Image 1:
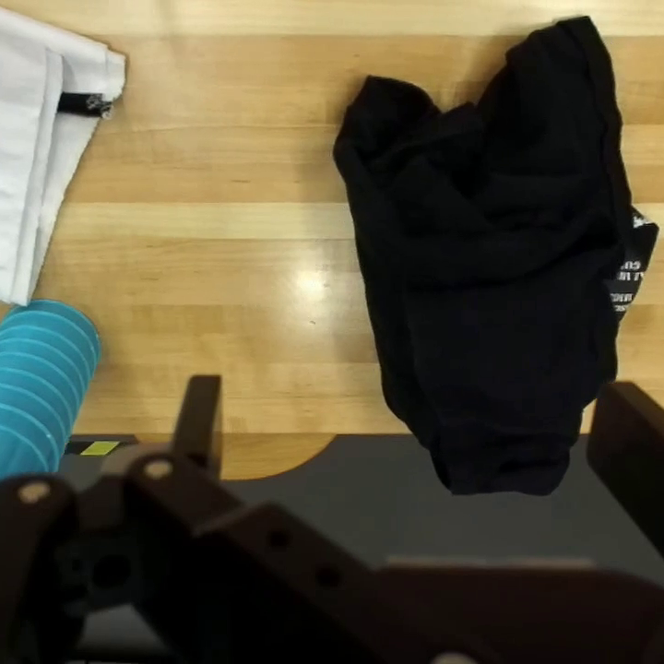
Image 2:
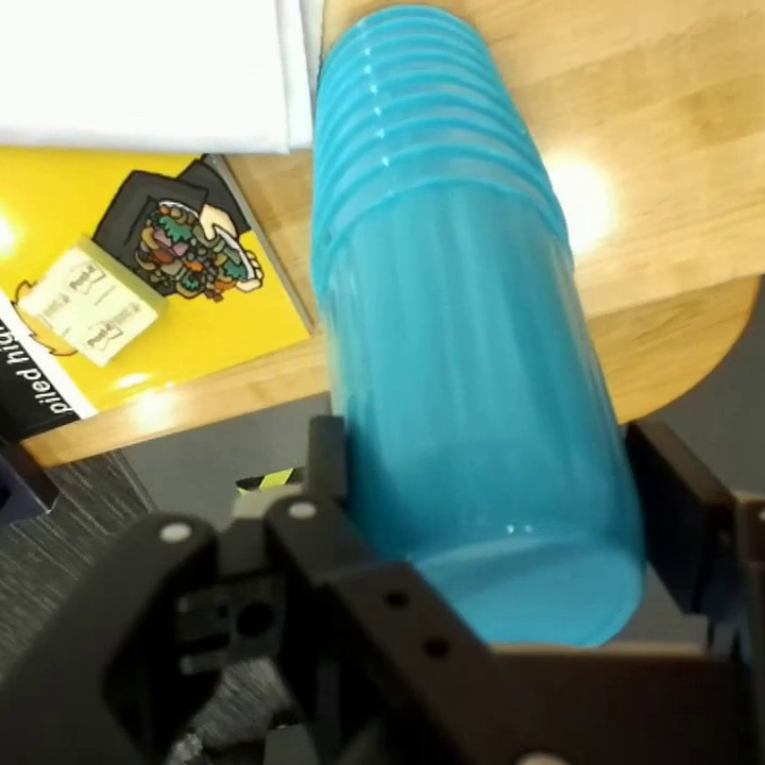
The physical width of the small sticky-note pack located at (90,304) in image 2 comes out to 5.1 cm.
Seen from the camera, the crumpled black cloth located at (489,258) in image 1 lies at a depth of 34.5 cm.
